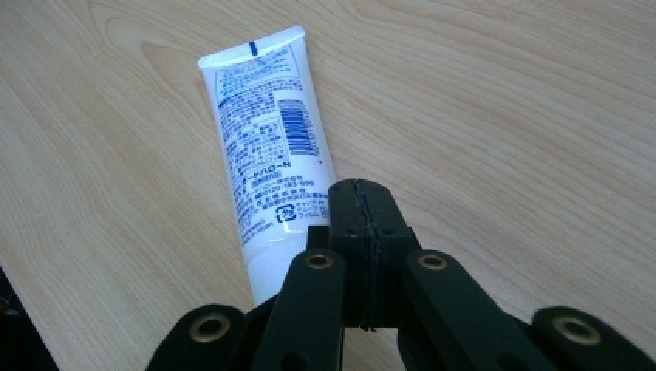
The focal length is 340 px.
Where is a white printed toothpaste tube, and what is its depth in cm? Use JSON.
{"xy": [256, 73], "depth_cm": 16.2}
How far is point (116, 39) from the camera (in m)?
0.217
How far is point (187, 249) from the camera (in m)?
0.150
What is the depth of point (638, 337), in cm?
11.6
